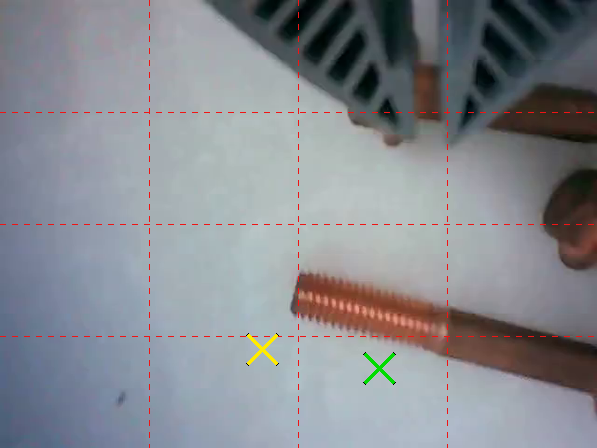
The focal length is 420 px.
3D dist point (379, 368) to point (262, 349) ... 45 millimetres
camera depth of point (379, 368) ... 163 millimetres
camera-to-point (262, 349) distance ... 167 millimetres
